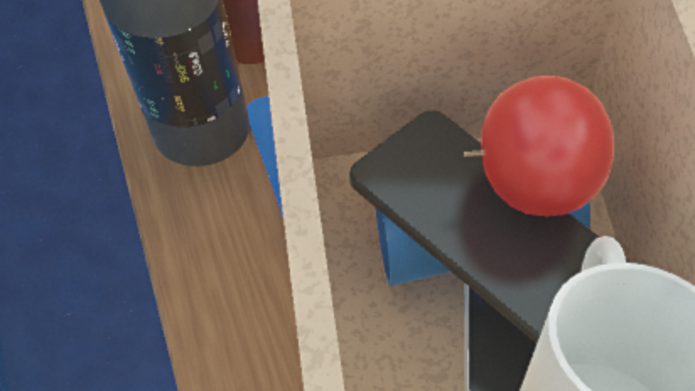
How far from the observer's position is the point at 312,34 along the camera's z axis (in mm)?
490

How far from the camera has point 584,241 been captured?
0.47 m

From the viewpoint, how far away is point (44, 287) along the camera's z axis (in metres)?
1.33

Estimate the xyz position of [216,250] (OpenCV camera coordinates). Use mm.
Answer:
(-75, 32, 557)

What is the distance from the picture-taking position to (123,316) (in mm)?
1301

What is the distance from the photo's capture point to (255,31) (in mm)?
606

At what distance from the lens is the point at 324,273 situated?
0.35 m

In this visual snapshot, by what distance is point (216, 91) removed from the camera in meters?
0.54

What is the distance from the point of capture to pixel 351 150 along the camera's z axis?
0.58 m
